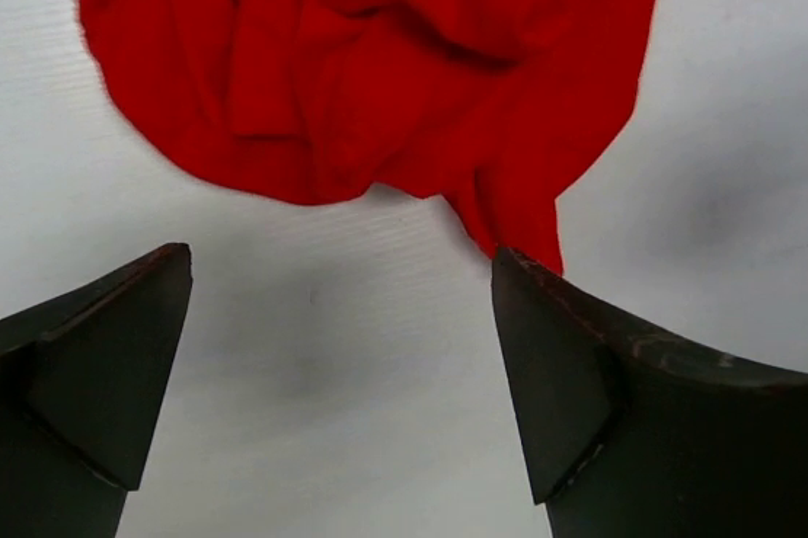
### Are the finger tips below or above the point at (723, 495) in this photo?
Above.

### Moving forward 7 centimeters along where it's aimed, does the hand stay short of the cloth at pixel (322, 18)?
Yes.

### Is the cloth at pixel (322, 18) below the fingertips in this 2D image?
No.

